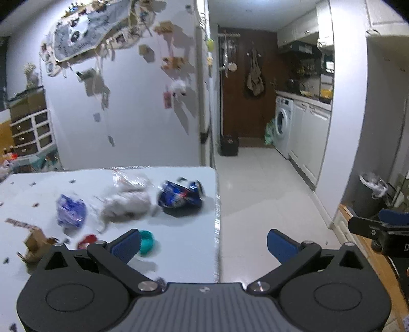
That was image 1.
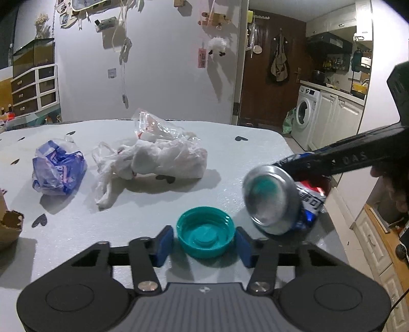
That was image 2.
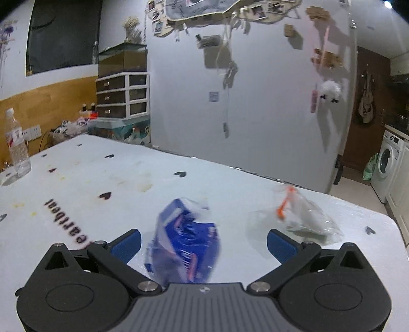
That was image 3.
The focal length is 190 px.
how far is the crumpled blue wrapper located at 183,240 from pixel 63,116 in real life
around 1404 millimetres
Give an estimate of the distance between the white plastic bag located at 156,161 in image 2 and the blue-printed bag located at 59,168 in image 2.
around 144 millimetres
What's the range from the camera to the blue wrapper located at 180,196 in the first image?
around 411 millimetres
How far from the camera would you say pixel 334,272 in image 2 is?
around 59 millimetres
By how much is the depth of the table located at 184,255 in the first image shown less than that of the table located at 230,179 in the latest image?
85 millimetres
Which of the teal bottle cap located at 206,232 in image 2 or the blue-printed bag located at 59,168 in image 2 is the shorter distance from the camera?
the teal bottle cap
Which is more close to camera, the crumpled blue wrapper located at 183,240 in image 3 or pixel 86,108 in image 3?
the crumpled blue wrapper located at 183,240 in image 3
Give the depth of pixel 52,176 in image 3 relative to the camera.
around 408 millimetres
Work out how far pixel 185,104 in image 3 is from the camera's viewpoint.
around 1013 millimetres
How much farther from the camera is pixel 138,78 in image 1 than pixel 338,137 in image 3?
229 millimetres
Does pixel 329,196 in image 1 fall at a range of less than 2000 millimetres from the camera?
yes
